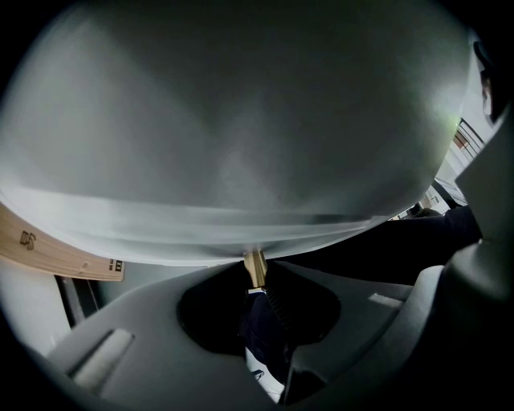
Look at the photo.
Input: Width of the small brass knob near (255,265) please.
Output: Close to 1.6 centimeters.
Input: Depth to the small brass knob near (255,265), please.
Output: 9.4 centimeters from the camera.
